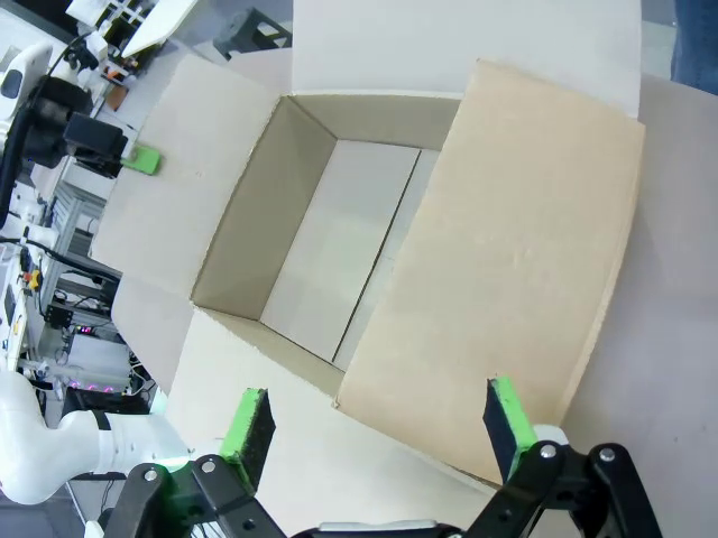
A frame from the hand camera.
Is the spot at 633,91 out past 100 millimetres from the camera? yes
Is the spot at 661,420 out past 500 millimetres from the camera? no
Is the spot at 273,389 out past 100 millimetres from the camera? yes
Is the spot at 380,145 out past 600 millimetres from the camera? no
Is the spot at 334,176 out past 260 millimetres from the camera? yes
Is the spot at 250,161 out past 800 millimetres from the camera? no
